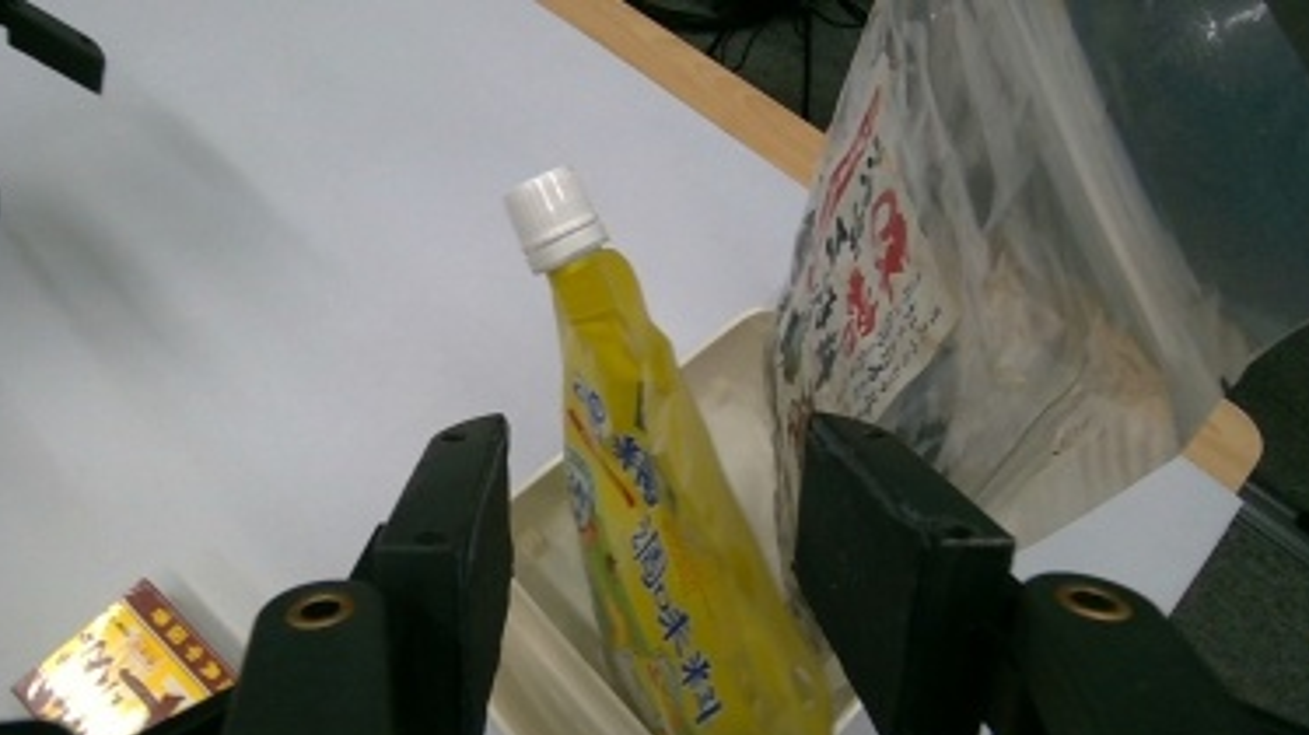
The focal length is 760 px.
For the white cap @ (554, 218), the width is 1.9 cm.
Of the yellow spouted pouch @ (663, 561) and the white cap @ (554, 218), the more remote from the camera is the yellow spouted pouch.
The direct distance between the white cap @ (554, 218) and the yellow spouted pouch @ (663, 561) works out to 9.6 cm.
